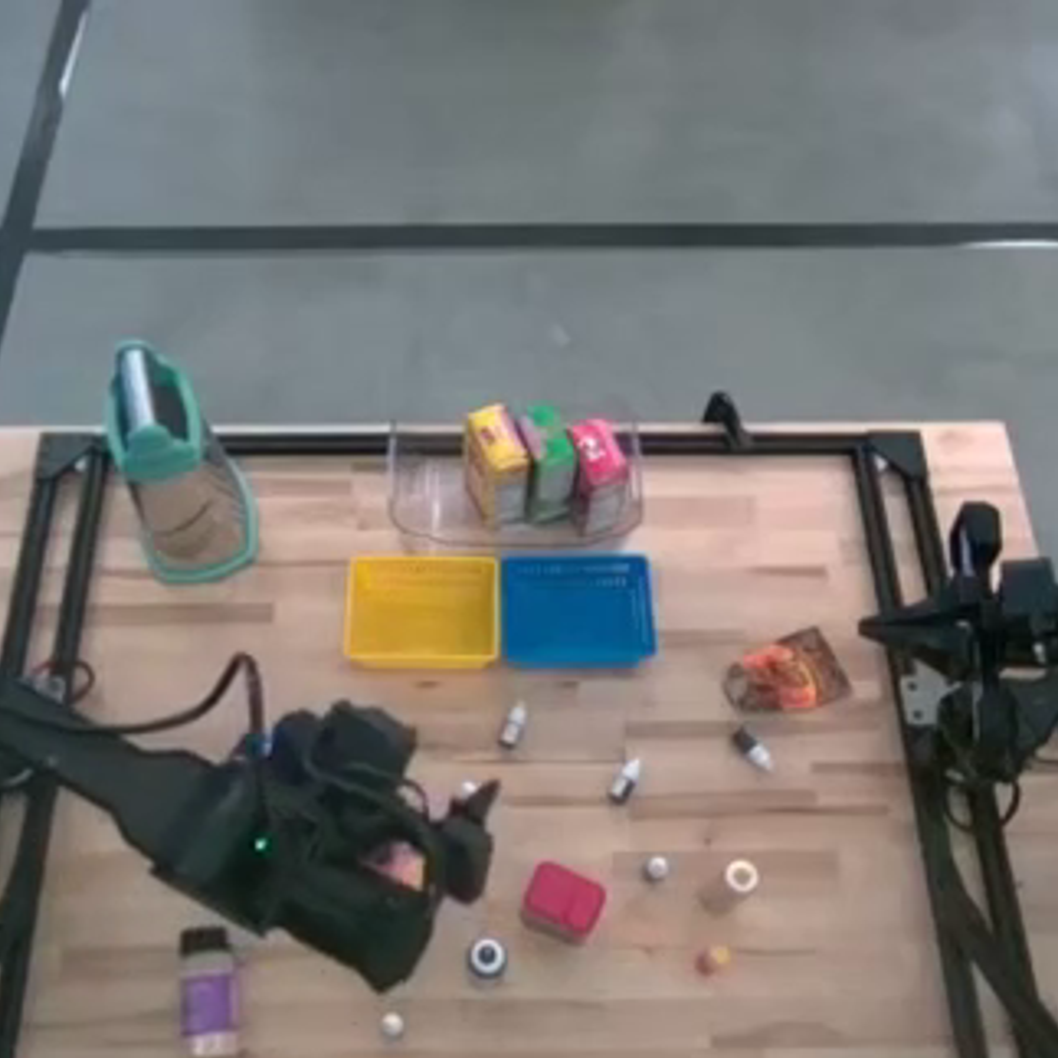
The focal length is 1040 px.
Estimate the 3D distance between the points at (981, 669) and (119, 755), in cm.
59.2
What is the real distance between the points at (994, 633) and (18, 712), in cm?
66.4
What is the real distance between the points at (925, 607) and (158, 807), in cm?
55.4
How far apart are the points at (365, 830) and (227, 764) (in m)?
0.12
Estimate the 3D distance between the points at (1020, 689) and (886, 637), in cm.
22.0
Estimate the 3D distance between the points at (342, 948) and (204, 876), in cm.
8.5
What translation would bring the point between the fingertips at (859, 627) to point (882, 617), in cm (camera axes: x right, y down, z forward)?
1.3, -0.8, -1.0
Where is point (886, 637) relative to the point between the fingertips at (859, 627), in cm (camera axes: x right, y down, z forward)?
1.3, 0.7, -1.6
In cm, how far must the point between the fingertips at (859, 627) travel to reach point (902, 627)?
3.2
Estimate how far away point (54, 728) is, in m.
0.60
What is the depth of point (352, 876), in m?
0.59
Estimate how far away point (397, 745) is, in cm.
65.9
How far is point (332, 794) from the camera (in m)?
0.68
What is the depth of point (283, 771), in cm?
75.4
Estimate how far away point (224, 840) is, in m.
0.58
